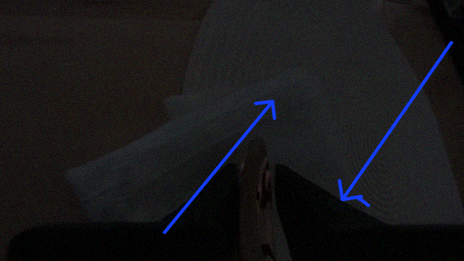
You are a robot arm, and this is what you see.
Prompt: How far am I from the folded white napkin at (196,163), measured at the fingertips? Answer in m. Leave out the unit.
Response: 0.028

